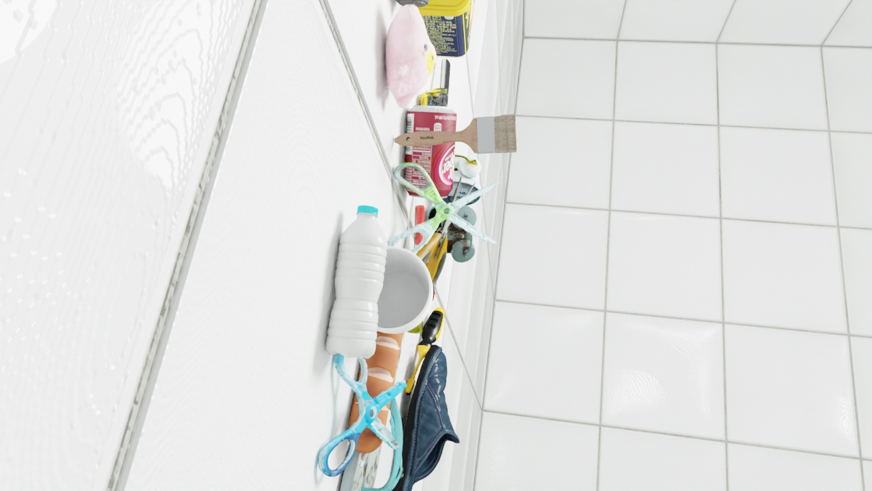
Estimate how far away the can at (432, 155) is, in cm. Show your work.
Edges: (446, 107), (441, 196)
Physical size across the line of sight ≈ 11.5 cm
Size in the image = √((446 - 441)² + (196 - 107)²) = 89 px
Focal length ≈ 630 px
Depth = focal length · physical size / size in the image = 630 · 11.5 / 89 = 81.4 cm
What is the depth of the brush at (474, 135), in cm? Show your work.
Edges: (394, 139), (516, 135)
Physical size across the line of sight ≈ 14.3 cm
Size in the image = √((516 - 394)² + (139 - 135)²) = 122 px
Depth = focal length · physical size / size in the image = 630 · 14.3 / 122 = 73.8 cm
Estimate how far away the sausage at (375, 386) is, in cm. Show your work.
Edges: (385, 333), (362, 453)
Physical size across the line of sight ≈ 13.1 cm
Size in the image = √((385 - 362)² + (453 - 333)²) = 122 px
Depth = focal length · physical size / size in the image = 630 · 13.1 / 122 = 67.6 cm
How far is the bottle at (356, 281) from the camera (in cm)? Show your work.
Edges: (367, 205), (349, 357)
Physical size across the line of sight ≈ 13.8 cm
Size in the image = √((367 - 349)² + (357 - 205)²) = 153 px
Depth = focal length · physical size / size in the image = 630 · 13.8 / 153 = 56.8 cm
